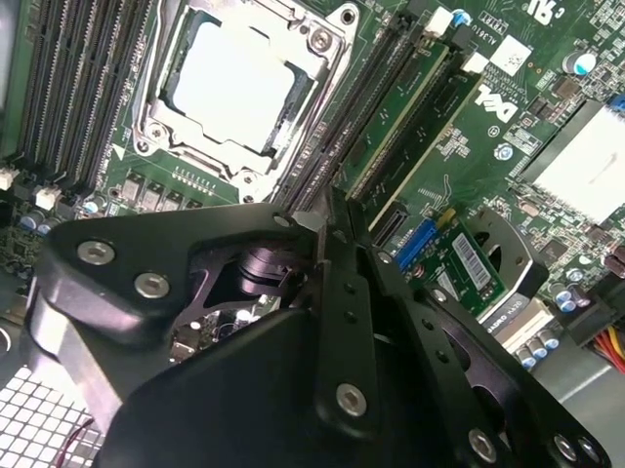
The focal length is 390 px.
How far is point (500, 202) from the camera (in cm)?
19.3
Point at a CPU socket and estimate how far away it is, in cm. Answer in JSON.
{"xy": [241, 77], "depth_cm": 16.1}
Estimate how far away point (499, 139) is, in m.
0.177
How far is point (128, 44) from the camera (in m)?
0.162
